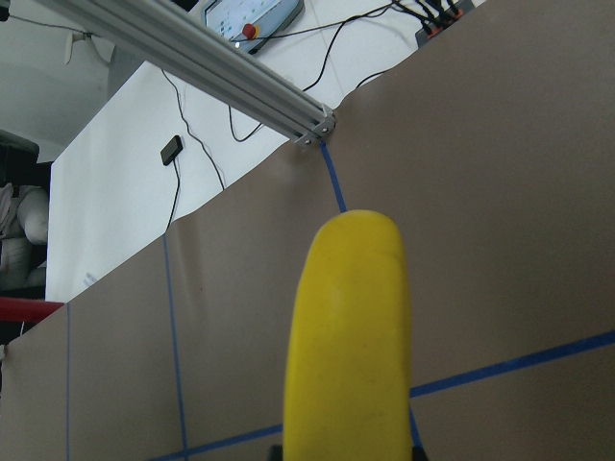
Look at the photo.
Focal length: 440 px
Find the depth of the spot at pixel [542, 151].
44.9 cm
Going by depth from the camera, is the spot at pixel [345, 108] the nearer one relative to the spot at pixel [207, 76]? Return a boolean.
false
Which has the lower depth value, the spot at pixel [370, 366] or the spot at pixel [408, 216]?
the spot at pixel [370, 366]
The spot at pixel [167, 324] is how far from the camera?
81.0 cm
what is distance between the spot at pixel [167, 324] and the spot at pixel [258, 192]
30.8 cm
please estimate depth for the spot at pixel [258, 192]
71.4 cm
